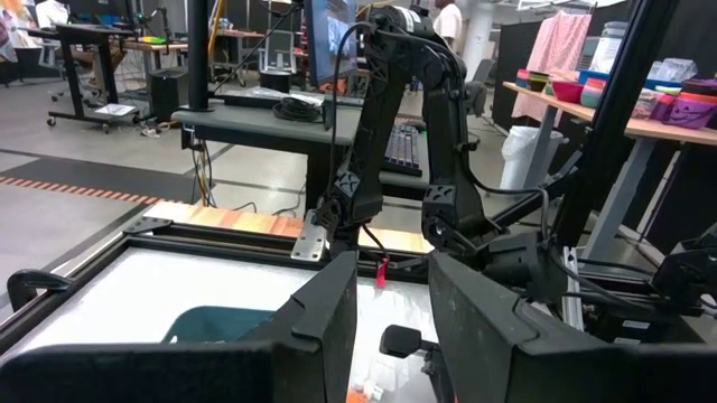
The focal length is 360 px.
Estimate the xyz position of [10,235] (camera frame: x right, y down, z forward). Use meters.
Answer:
(-1.923, 0.169, 1.968)

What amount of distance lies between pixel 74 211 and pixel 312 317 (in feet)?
9.316

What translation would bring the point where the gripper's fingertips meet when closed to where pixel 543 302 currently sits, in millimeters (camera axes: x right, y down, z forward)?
(178, 82, 262)

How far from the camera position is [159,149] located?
335.4cm

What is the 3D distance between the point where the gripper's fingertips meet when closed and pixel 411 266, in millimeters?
526

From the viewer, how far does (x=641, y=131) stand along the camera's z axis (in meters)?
1.682

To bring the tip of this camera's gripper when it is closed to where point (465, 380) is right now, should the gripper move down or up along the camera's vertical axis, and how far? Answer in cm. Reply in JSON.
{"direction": "down", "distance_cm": 1.9}

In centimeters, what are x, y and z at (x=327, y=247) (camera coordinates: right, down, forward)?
(-6.0, 7.6, 64.1)

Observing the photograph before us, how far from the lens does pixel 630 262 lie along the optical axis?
7.408 ft

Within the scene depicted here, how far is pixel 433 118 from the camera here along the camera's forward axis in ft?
1.406

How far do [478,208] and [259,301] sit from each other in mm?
339

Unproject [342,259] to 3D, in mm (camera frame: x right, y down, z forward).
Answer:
(-5, 15, 100)

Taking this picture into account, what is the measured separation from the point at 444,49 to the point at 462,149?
0.116 m

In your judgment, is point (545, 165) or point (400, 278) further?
point (545, 165)

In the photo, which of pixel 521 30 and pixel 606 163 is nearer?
pixel 606 163

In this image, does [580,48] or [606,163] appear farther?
[580,48]

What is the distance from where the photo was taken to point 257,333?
0.062 metres

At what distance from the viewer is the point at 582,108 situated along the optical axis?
86.59 inches

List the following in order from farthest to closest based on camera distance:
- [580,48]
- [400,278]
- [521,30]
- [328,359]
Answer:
1. [521,30]
2. [580,48]
3. [400,278]
4. [328,359]

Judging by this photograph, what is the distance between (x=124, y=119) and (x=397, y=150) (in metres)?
3.881

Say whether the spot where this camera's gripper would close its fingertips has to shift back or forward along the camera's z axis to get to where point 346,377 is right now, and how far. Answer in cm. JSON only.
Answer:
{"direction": "back", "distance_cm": 2.6}

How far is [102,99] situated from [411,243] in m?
4.566

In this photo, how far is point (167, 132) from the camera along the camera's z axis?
379.1cm

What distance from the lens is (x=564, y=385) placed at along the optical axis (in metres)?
0.047

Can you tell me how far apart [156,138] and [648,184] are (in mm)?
4174

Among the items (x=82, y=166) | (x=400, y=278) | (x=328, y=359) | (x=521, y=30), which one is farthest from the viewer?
(x=521, y=30)

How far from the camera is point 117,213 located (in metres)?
2.295
